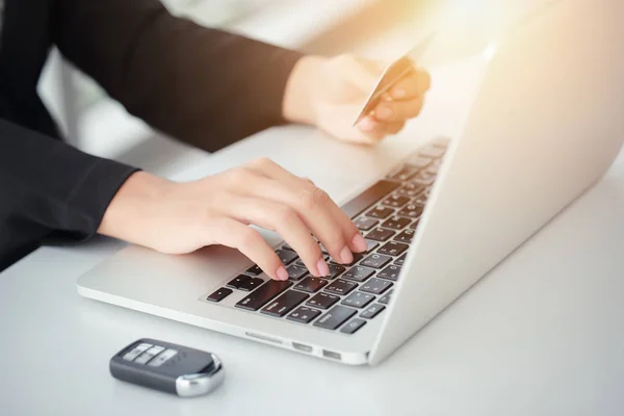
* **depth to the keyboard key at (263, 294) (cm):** 85.4
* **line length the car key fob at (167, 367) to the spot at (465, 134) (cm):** 22.7
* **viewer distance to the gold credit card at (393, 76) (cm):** 99.6
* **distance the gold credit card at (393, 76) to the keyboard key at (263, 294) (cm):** 23.3
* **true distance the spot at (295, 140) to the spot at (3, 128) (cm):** 25.7
